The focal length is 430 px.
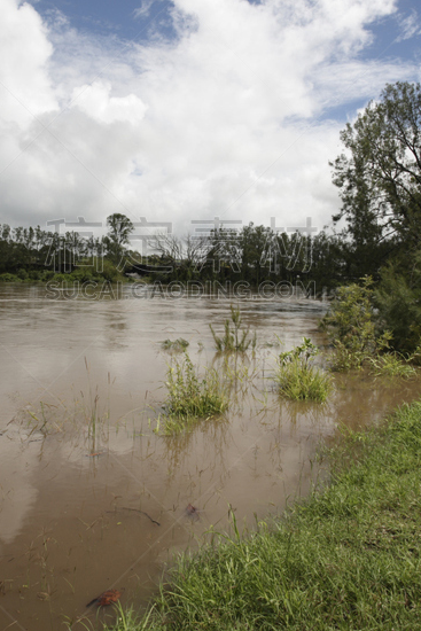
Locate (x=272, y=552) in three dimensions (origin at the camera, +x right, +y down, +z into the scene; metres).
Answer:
(0.35, 1.38, 2.80)

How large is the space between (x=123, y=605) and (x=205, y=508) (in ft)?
3.97

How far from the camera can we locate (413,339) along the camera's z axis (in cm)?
1033

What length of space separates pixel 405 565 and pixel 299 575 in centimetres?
58

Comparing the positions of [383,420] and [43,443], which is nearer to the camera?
[43,443]

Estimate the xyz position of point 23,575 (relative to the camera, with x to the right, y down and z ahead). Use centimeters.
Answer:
(-119, 163, 290)

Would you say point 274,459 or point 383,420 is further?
point 383,420

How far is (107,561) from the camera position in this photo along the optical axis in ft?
10.1

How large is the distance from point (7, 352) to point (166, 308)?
46.1 feet

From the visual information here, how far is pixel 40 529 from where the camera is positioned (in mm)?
3384

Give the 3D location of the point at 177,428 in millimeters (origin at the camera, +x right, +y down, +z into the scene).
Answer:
(-420, 1344, 5476)

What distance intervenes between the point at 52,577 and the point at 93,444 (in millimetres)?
2092

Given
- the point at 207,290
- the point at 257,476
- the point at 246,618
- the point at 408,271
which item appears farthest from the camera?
the point at 207,290

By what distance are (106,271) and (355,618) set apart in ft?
167

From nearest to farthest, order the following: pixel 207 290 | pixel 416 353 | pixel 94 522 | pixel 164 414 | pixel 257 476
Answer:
1. pixel 94 522
2. pixel 257 476
3. pixel 164 414
4. pixel 416 353
5. pixel 207 290

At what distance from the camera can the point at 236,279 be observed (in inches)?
1962

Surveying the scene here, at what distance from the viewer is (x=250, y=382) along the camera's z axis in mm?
7924

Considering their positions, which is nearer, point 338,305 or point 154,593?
point 154,593

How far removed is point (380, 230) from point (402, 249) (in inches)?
124

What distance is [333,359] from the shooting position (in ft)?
30.8

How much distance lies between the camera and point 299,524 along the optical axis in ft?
11.0

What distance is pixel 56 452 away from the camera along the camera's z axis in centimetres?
474

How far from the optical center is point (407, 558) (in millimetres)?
2726
